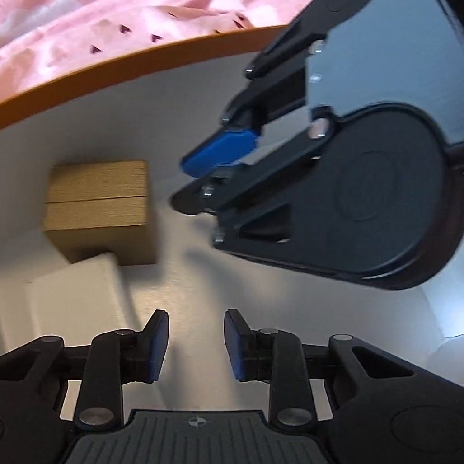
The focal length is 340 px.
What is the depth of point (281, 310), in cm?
21.1
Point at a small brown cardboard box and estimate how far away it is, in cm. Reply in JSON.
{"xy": [98, 206], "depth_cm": 17.4}
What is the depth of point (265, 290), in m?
0.217
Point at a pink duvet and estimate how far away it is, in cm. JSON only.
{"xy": [53, 6], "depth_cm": 35.3}
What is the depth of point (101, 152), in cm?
19.7
